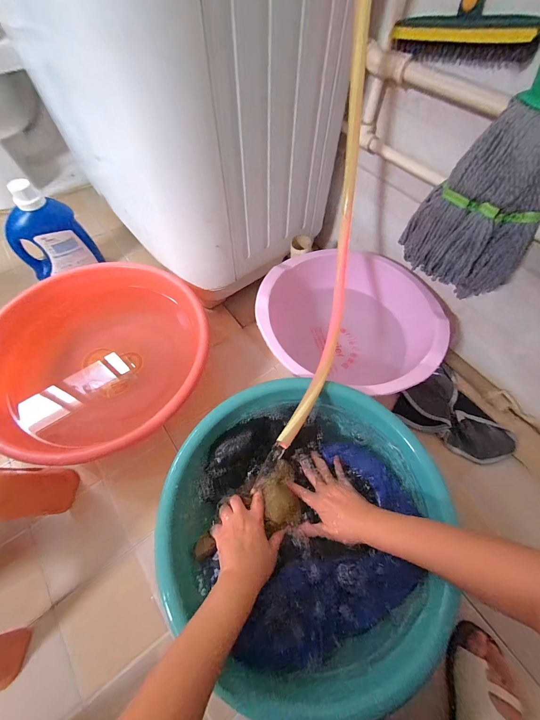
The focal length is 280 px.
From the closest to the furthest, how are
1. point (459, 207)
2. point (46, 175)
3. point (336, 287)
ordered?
point (459, 207) < point (336, 287) < point (46, 175)

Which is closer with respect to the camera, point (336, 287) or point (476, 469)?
point (336, 287)

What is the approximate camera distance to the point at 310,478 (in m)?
0.499

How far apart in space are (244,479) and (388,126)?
739 mm

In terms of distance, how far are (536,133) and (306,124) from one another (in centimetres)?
35.5

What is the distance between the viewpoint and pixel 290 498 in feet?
1.562

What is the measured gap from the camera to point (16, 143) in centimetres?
94.2

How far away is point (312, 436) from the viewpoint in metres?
0.509

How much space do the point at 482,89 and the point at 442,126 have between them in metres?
0.075

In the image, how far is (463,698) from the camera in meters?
0.440

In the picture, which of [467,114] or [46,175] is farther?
[46,175]

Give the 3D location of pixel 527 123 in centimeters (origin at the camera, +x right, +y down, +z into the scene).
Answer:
(30.7, -28.1, 33.4)

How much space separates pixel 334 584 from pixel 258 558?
11.8cm

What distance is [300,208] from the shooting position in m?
0.666

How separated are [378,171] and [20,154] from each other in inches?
46.36

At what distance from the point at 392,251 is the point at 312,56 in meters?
0.419

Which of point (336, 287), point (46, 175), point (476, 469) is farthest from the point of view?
point (46, 175)

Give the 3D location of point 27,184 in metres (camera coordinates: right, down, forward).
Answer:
(-0.569, -0.412, 0.658)

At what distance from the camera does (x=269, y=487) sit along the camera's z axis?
1.536 ft

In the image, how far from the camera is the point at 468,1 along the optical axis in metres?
0.383

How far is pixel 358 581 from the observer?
40.4 cm

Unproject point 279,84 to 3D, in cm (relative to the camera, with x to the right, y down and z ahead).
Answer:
(1.5, -43.6, 44.3)

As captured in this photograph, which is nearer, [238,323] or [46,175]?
[238,323]
